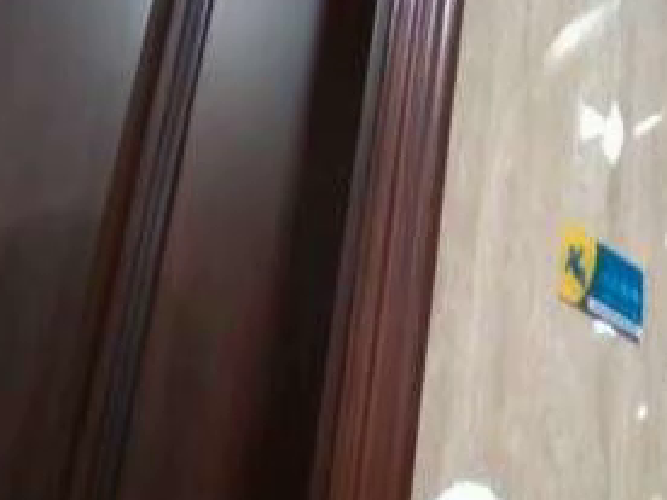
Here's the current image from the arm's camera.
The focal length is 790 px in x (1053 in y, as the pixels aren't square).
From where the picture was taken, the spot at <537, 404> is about 67.2 cm away.
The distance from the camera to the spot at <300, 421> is 61.1 cm.
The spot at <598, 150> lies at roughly 77.9 cm from the camera.
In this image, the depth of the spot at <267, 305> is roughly 65.7 cm.
